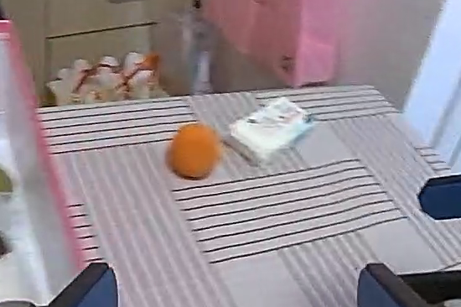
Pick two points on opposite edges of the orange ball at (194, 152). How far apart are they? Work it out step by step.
True span ≈ 4.4 cm
Endpoints: (182, 177), (207, 126)
Apparent span = √((207 − 182)² + (177 − 126)²) = 57 px
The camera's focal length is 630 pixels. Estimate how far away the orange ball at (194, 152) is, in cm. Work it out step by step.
Depth = focal length × true span ÷ apparent span = 630 × 4.4 ÷ 57 = 48.6 cm
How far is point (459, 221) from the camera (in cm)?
52.0
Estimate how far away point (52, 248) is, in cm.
34.0
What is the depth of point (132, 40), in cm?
138.4
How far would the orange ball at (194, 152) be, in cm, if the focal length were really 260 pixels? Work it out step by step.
Depth = focal length × true span ÷ apparent span = 260 × 4.4 ÷ 57 = 20.1 cm
